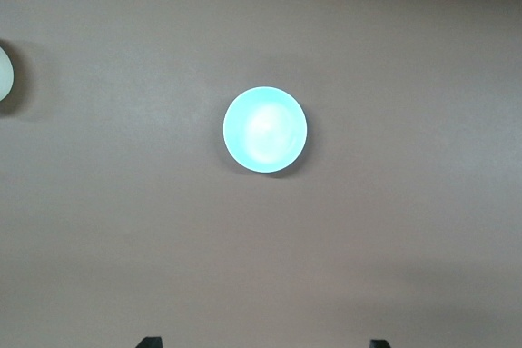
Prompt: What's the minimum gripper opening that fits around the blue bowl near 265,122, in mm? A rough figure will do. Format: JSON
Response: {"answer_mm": 120}

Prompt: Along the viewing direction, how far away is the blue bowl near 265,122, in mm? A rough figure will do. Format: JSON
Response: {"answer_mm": 535}

